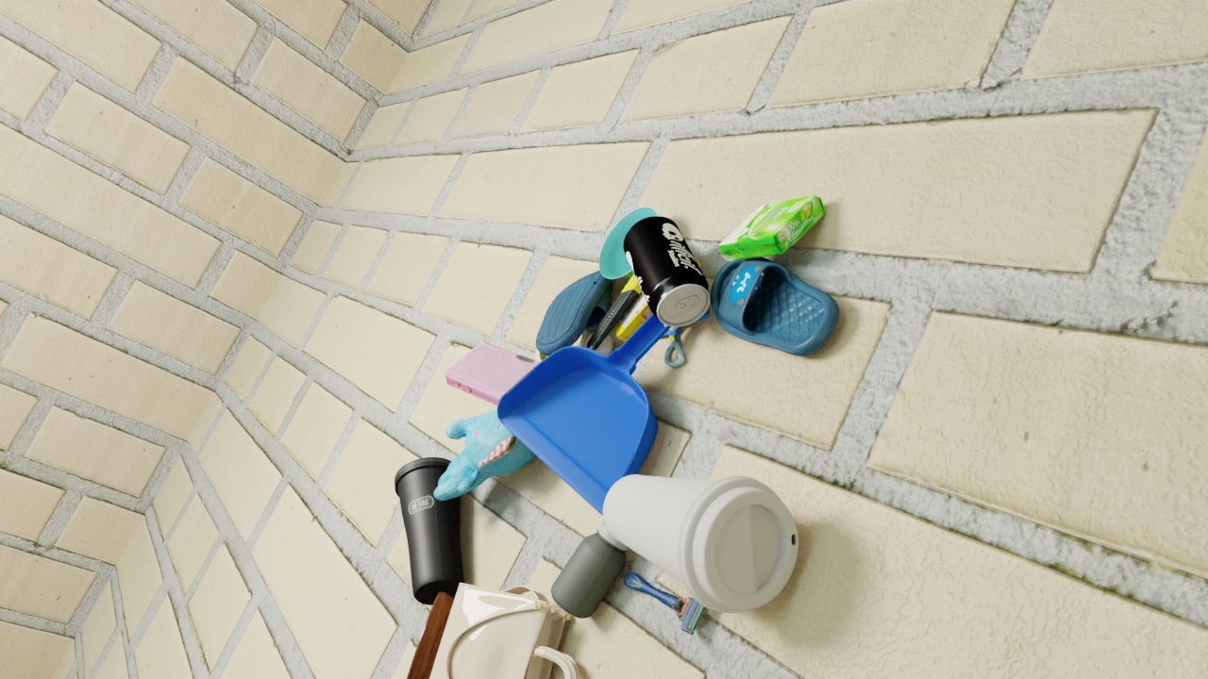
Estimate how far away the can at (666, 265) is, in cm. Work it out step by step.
Edges: (642, 219), (692, 324)
Real span parallel to the image plane ~ 15.2 cm
Span in pixels = sqrt((692 - 642)**2 + (324 - 219)**2) = 116 px
Focal length ~ 870 px
Depth = focal length * real span / span in pixels = 870 * 15.2 / 116 = 114.0 cm
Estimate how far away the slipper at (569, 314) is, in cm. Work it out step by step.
Edges: (535, 342), (612, 284)
Real span parallel to the image plane ~ 14.4 cm
Span in pixels = sqrt((612 - 535)**2 + (342 - 284)**2) = 96 px
Depth = focal length * real span / span in pixels = 870 * 14.4 / 96 = 130.5 cm
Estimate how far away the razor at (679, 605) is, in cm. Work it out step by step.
Edges: (625, 573), (696, 628)
Real span parallel to the image plane ~ 9.9 cm
Span in pixels = sqrt((696 - 625)**2 + (628 - 573)**2) = 90 px
Depth = focal length * real span / span in pixels = 870 * 9.9 / 90 = 95.7 cm
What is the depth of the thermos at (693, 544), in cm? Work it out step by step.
Edges: (599, 531), (798, 531)
Real span parallel to the image plane ~ 20.9 cm
Span in pixels = 798 - 599 = 199 px
Depth = focal length * real span / span in pixels = 870 * 20.9 / 199 = 91.4 cm
